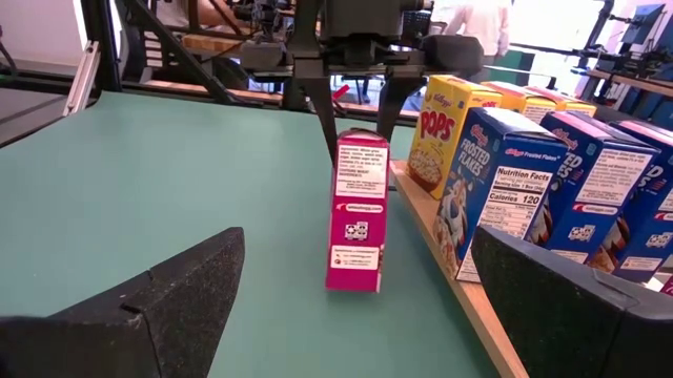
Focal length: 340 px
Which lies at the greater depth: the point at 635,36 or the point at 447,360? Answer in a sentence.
The point at 635,36, it's more distant.
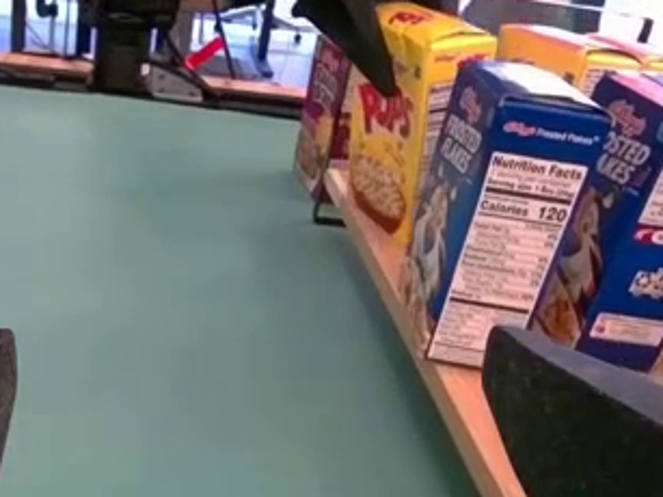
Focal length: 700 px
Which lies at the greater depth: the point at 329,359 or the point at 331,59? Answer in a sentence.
The point at 331,59, it's more distant.
